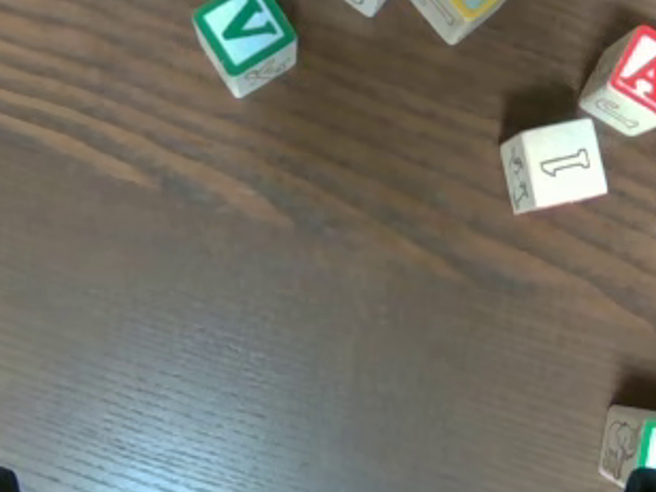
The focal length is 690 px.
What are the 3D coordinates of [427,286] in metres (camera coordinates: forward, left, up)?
(0.293, -0.042, -0.017)

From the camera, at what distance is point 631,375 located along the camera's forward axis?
0.296 m

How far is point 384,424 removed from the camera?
0.289m

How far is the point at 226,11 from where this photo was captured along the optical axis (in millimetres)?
263

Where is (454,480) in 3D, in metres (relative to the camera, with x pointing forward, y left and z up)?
(0.290, -0.053, -0.099)

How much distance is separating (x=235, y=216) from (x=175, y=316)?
0.159 ft

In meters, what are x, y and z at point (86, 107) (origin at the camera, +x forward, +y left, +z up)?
(0.289, 0.101, 0.058)

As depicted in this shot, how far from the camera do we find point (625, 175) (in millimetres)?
301

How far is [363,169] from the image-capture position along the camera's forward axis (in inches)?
11.58

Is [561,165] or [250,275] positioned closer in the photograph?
[561,165]

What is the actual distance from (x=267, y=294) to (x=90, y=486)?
108 mm

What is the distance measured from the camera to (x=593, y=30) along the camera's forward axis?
0.994 ft

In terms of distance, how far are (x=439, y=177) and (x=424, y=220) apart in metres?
0.019

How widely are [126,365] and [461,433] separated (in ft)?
0.469

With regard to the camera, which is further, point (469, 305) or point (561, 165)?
point (469, 305)

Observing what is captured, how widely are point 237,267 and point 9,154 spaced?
4.17 inches

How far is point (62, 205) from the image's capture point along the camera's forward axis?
0.939 ft

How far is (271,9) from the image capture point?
0.264 metres

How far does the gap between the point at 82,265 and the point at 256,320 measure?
7.6 centimetres

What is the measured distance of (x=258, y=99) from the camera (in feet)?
0.962

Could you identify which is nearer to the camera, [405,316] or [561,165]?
[561,165]
